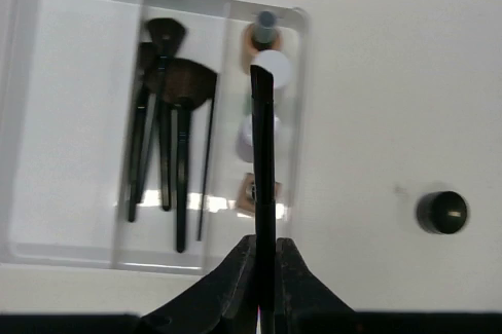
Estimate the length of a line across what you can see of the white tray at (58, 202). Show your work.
Actual size ~ 28.3 cm
Edge pixels: (1, 113), (295, 153)
Size in the image = sqrt((295 - 1)**2 + (153 - 113)**2) = 297 px
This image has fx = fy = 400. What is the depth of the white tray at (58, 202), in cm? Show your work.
Depth = focal length * actual size / size in the image = 400 * 28.3 / 297 = 38.1 cm
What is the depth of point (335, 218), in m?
0.422
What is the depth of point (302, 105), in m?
0.423
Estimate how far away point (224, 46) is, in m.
0.414
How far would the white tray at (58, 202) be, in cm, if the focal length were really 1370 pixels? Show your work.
Depth = focal length * actual size / size in the image = 1370 * 28.3 / 297 = 130.5 cm
